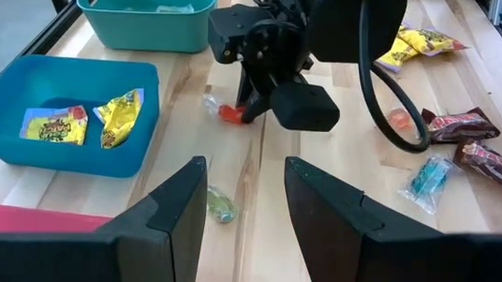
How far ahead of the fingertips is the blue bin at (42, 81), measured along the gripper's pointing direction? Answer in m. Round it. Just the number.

0.29

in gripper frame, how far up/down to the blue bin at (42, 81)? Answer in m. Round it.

0.04 down

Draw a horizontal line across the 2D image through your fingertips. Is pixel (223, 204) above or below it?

below

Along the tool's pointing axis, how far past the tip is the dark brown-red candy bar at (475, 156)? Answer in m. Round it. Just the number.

0.19

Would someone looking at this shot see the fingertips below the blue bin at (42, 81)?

yes

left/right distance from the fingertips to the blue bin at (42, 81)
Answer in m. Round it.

0.24 to the left

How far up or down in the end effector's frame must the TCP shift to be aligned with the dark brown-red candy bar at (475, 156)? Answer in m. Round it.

0.09 down

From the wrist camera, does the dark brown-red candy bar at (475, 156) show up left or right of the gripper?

right

